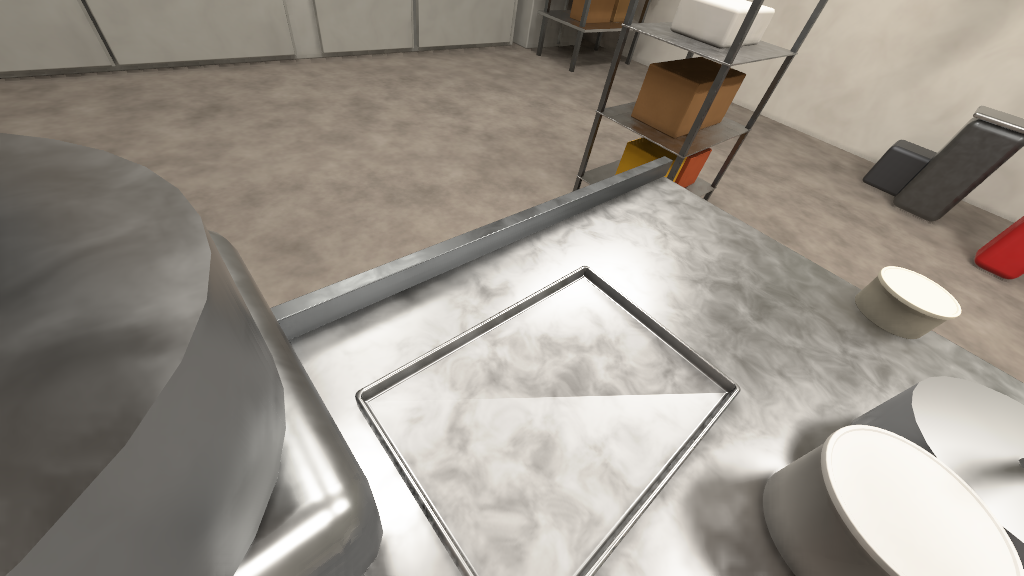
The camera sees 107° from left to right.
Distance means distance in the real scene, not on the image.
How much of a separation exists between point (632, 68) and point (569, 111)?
7.370 ft

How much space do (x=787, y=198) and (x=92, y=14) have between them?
5433 millimetres

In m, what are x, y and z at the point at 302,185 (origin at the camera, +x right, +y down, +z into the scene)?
(-1.276, -0.625, 2.337)

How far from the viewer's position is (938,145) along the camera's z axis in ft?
12.353

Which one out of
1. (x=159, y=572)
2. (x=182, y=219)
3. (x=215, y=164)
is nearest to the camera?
(x=159, y=572)

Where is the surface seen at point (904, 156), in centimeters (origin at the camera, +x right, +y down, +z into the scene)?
(350.5, -117.4, 342.5)

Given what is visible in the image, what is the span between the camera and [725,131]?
227.1 cm

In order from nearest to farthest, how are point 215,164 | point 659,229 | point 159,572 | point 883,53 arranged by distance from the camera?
1. point 159,572
2. point 659,229
3. point 215,164
4. point 883,53

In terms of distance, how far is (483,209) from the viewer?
2450 mm

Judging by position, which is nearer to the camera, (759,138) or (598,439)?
(598,439)

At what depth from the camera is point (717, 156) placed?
3.626 meters

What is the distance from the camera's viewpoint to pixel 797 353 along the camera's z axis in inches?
28.42

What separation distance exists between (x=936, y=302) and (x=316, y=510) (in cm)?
111.8

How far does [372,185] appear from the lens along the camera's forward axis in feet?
8.031

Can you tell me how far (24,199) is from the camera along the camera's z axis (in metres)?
0.236

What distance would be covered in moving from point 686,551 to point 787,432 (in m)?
0.275

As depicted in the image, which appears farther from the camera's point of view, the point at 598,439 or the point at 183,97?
the point at 183,97

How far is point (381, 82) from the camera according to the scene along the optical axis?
363.7 centimetres

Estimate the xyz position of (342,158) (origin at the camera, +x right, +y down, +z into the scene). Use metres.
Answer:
(-1.155, -0.883, 2.614)

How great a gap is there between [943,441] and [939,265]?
353.3 centimetres

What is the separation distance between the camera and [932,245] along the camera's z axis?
3.037 meters

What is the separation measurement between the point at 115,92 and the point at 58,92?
30.3 cm

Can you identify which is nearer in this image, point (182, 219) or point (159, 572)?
point (159, 572)
